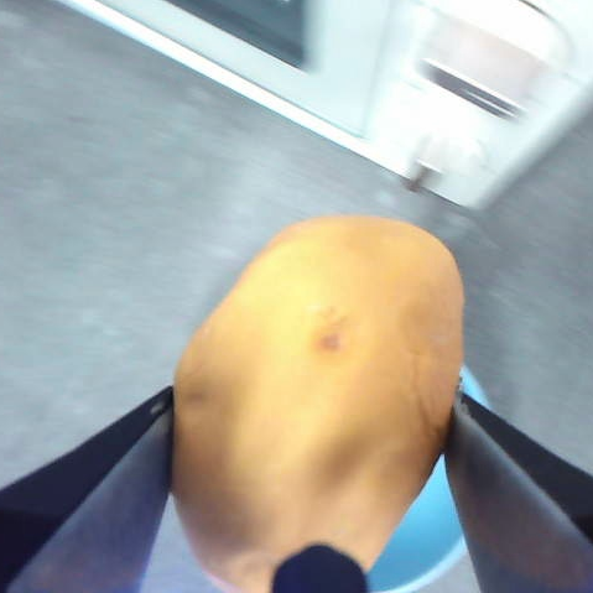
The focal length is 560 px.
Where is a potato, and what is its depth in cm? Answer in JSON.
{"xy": [316, 383], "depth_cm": 10.4}
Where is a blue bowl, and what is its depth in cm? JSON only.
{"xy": [426, 544], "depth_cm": 25.4}
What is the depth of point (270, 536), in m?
0.10
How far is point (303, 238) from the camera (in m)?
0.12
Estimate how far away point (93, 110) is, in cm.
32.4
